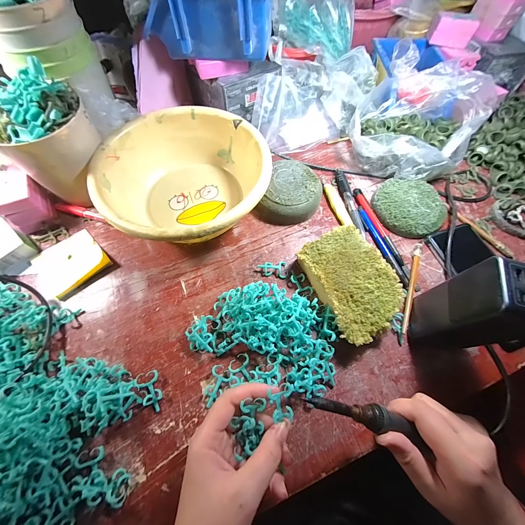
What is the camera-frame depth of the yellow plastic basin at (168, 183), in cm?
34.2
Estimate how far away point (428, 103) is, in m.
0.345
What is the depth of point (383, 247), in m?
0.345
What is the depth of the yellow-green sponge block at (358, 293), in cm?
30.4
